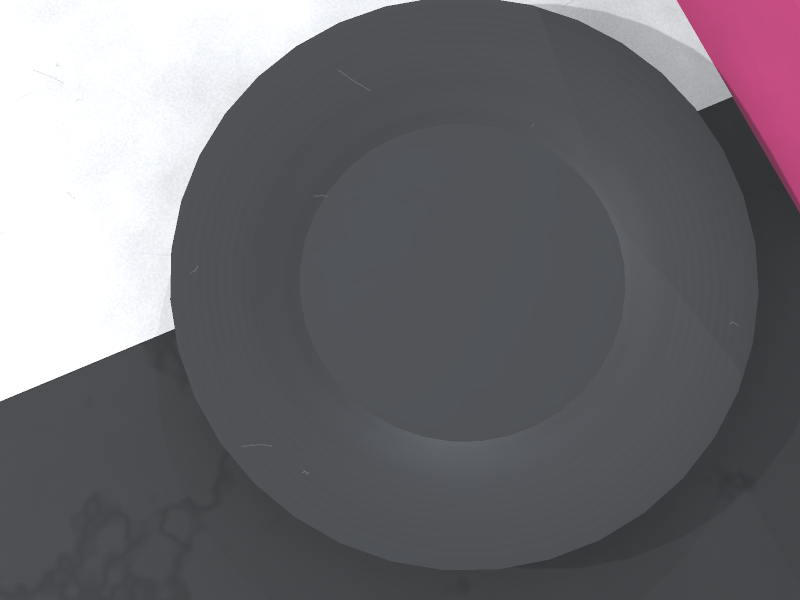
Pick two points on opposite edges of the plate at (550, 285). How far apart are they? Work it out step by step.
Actual span: about 18.0 cm
Endpoints: (171, 285), (757, 285)
Span in the image = 757 - 171 = 586 px
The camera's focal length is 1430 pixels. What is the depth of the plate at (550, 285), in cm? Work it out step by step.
Distance from the camera = focal length * actual span / span in the image = 1430 * 18.0 / 586 = 43.9 cm
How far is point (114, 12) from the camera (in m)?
0.472
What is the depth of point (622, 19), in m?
0.472
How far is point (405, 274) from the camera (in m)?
0.450
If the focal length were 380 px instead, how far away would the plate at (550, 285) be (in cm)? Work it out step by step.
Distance from the camera = focal length * actual span / span in the image = 380 * 18.0 / 586 = 11.7 cm
